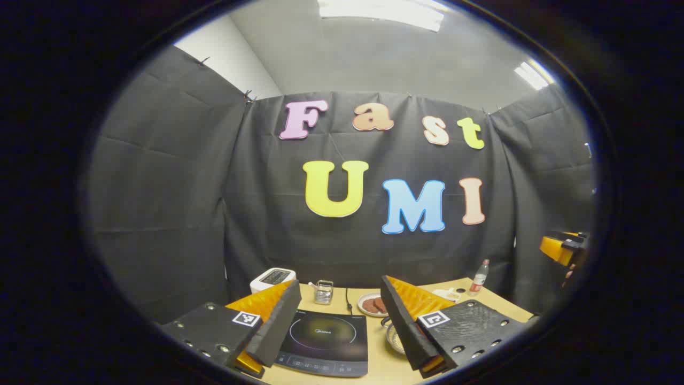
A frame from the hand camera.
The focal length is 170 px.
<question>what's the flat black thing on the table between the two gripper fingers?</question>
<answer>it's a portable induction cooktop.</answer>
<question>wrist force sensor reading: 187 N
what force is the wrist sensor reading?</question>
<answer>the wrist force sensor reads 187 N.</answer>
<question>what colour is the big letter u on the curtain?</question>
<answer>yellow</answer>
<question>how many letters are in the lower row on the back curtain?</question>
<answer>three</answer>
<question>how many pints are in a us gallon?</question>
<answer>8 pints</answer>
<question>Is the spot at pixel column 376, row 77 nearer the camera than the spot at pixel column 236, row 287, or is it the reverse?</question>
<answer>The spot at pixel column 236, row 287 sits closer.</answer>
<question>At what distance from the camera does the white toaster seen at column 272, row 278 appear?</question>
<answer>Its depth is about 56.1 centimetres.</answer>
